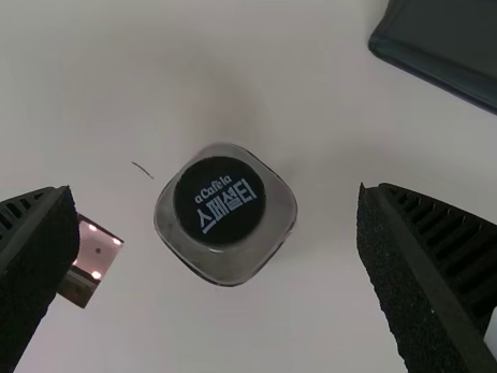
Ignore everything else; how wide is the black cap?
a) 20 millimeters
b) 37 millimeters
b) 37 millimeters
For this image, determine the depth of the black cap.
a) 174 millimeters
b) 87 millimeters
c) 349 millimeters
a) 174 millimeters
